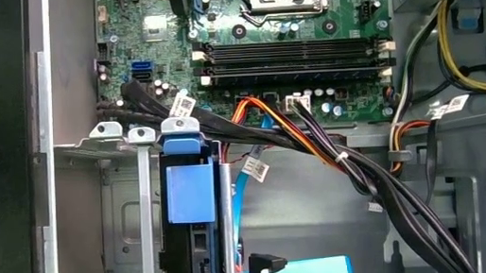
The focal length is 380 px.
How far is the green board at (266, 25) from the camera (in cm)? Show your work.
Actual span: about 24.2 cm
Edge pixels: (97, 25), (388, 25)
Span in pixels = 388 - 97 = 291 px
Distance = focal length * actual span / span in pixels = 380 * 24.2 / 291 = 31.6 cm
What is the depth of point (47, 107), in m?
0.162
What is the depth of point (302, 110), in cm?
27.1
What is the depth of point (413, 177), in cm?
26.5
